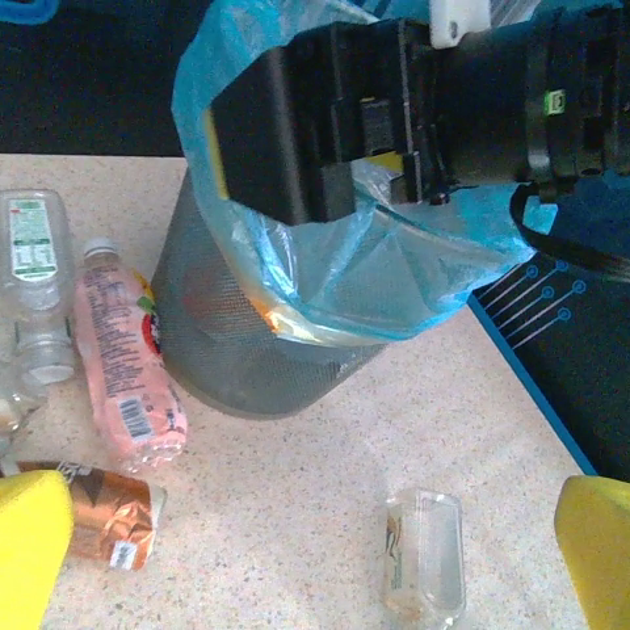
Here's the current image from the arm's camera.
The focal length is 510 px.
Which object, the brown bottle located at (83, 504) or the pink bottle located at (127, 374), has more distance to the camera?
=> pink bottle
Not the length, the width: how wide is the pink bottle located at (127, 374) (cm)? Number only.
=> 6
